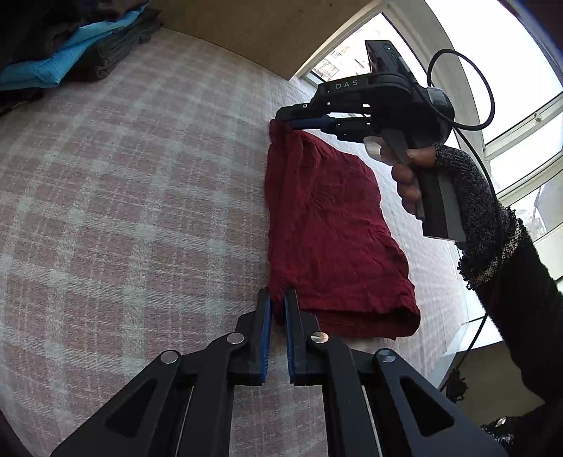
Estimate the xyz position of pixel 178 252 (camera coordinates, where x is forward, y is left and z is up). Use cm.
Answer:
(12.8, 6.3, -0.9)

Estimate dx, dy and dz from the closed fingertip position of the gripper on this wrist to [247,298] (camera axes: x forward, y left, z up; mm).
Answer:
(15, 21, -6)

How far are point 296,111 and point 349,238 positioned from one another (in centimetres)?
13.4

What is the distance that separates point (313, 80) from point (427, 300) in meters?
0.616

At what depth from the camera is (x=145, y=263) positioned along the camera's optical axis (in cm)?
11.2

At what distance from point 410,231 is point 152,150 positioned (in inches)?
21.23

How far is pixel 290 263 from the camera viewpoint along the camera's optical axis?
0.539 ft

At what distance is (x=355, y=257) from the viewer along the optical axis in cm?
20.3

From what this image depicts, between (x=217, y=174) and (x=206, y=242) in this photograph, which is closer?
(x=206, y=242)

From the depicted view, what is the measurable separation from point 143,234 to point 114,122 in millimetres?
107

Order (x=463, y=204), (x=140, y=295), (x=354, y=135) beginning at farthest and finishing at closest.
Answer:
(x=354, y=135) → (x=463, y=204) → (x=140, y=295)

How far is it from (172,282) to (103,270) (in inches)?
1.75

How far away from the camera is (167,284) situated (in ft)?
0.379

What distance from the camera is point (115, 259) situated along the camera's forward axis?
0.328 ft

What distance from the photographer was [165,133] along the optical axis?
0.504 ft

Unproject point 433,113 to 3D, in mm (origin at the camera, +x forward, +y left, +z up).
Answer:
(117, -121, 98)

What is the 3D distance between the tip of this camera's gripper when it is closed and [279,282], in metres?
0.023

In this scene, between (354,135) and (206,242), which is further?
(354,135)

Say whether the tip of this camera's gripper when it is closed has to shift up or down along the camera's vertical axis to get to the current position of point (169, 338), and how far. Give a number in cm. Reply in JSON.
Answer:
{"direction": "down", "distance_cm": 2.1}

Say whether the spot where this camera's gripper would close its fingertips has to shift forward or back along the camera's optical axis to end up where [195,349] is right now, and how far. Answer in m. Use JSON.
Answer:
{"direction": "back", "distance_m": 0.022}

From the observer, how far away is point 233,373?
6.3 cm

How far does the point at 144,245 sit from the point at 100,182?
2.21 inches

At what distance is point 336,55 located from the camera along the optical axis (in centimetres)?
169.8

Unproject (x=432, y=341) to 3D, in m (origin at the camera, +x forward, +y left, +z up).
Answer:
(0.354, -0.343, -0.228)

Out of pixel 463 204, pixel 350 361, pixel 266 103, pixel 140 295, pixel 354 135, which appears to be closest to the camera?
pixel 350 361

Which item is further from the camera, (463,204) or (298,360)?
(463,204)

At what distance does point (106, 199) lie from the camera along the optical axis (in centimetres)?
10.6
